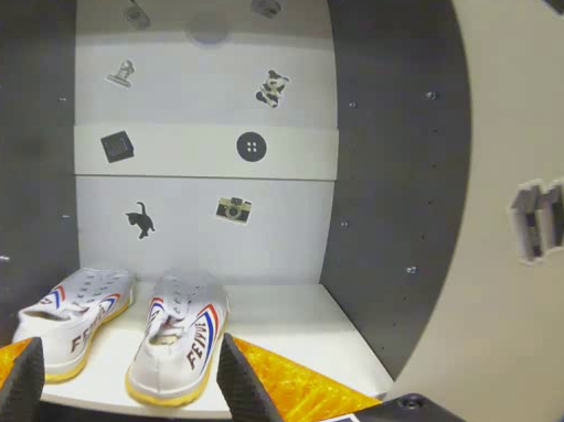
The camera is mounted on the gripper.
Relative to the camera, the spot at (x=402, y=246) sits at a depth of 32.0 cm.
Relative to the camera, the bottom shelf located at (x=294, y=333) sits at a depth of 36.7 cm.
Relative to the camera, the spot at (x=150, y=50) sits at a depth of 40.0 cm.
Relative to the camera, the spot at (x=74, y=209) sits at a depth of 40.3 cm.
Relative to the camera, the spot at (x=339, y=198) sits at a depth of 47.1 cm.
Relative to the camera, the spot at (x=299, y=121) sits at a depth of 46.0 cm.
